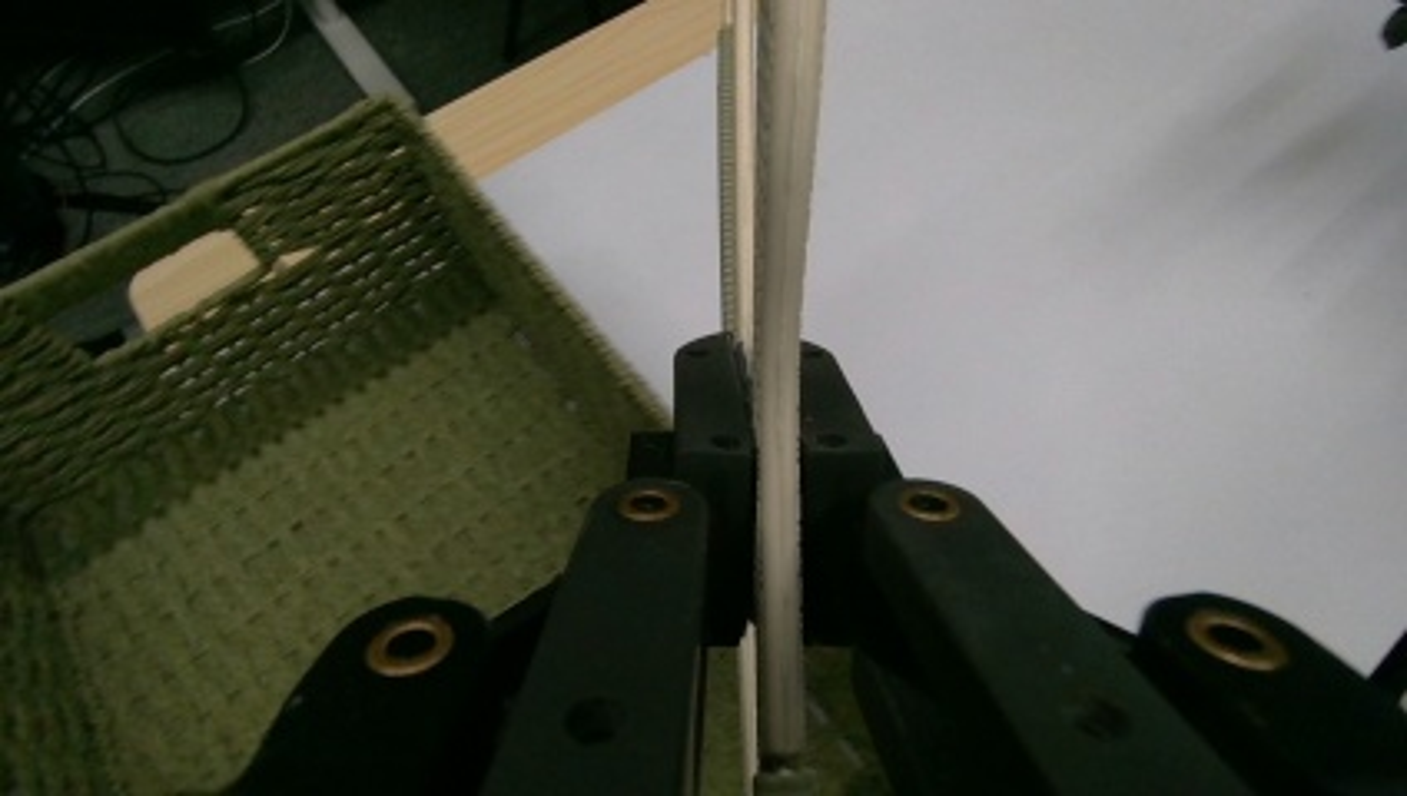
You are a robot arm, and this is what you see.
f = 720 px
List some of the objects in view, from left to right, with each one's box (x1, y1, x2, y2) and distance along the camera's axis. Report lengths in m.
green woven basket: [0, 103, 664, 796], 0.377 m
black cable: [60, 192, 163, 216], 1.266 m

